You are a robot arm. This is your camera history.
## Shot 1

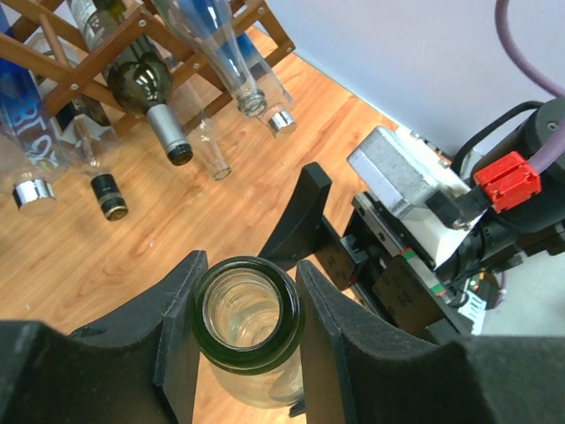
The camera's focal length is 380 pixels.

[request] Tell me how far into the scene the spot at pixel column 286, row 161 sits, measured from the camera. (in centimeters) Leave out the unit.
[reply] 66.7
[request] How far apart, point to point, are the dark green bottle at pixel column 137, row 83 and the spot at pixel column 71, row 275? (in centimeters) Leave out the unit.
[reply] 25.0
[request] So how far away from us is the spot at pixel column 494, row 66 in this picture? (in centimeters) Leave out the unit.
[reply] 73.4
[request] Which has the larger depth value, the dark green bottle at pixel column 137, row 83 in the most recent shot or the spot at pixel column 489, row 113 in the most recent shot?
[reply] spot at pixel column 489, row 113 in the most recent shot
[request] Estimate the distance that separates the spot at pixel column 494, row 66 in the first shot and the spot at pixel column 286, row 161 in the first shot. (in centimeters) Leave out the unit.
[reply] 43.1
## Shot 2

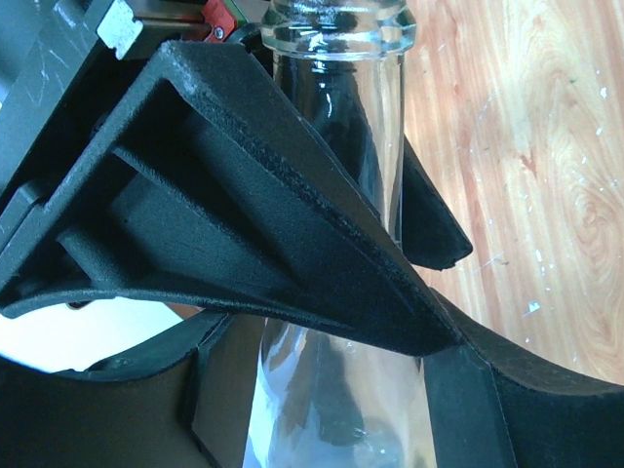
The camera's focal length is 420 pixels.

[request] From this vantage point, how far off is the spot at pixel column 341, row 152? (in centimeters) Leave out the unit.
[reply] 10.6
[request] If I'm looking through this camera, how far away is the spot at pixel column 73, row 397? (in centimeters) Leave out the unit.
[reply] 4.8
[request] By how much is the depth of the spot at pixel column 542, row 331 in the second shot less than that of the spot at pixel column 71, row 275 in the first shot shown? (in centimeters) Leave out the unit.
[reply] 14.2
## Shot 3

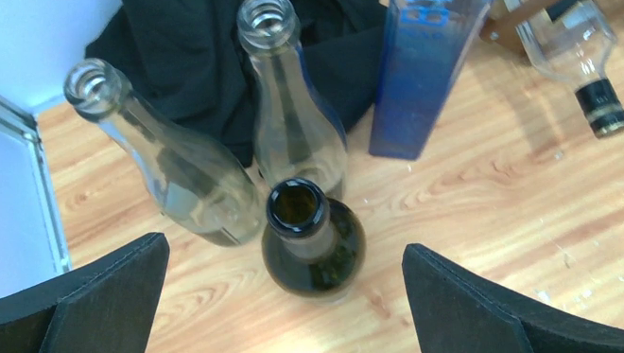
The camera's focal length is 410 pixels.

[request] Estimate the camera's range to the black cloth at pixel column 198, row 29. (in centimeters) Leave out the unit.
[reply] 41.1
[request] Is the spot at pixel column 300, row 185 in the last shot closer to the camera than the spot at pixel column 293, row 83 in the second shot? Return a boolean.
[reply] False
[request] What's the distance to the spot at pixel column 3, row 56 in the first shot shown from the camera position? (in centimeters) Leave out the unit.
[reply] 34.1
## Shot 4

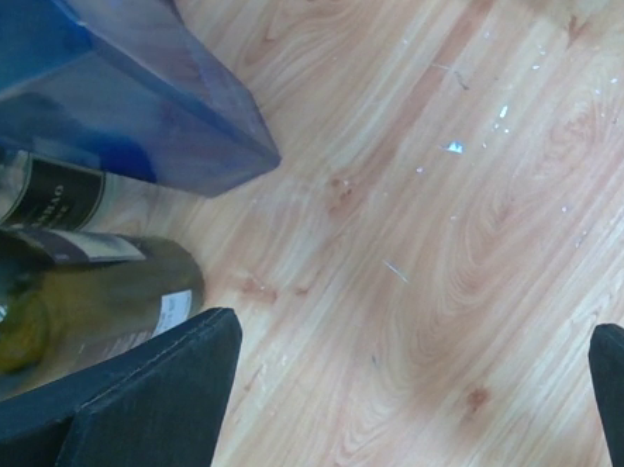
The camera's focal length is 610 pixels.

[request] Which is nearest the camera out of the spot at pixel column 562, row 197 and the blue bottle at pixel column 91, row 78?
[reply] blue bottle at pixel column 91, row 78
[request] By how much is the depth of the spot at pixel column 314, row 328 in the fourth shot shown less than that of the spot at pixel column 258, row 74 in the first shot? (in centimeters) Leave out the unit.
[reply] 7.0
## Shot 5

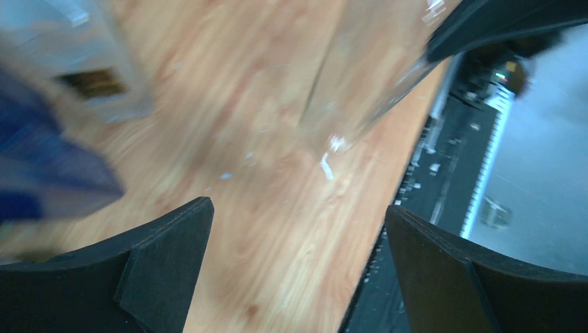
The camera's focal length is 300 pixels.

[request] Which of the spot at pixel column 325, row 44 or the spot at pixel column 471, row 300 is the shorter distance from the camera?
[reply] spot at pixel column 471, row 300
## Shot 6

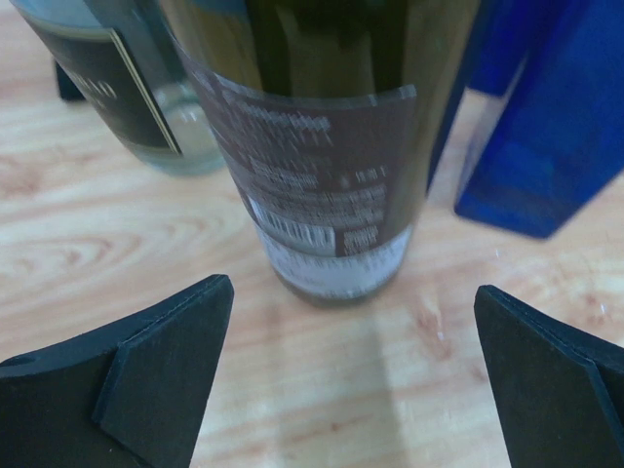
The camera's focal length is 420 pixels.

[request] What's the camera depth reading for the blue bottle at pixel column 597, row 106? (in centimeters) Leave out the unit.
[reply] 14.1
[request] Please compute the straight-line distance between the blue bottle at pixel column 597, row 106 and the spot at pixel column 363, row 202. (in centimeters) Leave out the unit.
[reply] 10.0
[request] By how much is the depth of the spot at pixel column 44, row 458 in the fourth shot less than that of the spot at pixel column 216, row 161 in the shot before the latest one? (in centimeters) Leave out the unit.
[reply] 30.9
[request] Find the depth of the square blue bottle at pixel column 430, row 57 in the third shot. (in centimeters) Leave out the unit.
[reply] 30.3
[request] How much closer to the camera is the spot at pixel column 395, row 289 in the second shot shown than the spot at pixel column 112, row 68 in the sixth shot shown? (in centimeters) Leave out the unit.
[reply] 9.6
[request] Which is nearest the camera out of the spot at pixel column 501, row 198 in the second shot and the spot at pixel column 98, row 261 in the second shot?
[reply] spot at pixel column 98, row 261 in the second shot
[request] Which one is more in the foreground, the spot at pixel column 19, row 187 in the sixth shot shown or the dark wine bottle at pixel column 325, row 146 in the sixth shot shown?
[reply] dark wine bottle at pixel column 325, row 146 in the sixth shot shown
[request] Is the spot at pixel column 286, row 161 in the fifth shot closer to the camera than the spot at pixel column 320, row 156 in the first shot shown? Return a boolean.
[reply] True
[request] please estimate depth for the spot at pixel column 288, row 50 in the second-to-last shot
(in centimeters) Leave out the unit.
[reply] 43.5
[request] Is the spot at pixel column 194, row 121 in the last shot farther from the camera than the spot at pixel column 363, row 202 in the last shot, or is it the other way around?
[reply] spot at pixel column 194, row 121 in the last shot
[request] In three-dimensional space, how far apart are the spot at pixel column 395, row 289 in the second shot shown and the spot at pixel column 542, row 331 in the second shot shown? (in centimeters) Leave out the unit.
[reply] 29.1
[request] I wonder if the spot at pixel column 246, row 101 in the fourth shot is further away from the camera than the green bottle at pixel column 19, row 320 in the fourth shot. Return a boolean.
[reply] True
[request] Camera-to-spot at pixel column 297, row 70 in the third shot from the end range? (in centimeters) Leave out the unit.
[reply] 43.1
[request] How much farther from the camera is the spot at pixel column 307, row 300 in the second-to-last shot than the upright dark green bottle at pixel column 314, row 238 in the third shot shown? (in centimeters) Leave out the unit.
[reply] 19.4
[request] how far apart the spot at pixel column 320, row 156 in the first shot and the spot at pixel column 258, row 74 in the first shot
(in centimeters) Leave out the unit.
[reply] 24.1
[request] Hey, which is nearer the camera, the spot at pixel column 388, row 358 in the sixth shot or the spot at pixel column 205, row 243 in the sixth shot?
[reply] spot at pixel column 388, row 358 in the sixth shot
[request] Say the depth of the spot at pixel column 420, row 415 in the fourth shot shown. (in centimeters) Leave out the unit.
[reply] 41.0
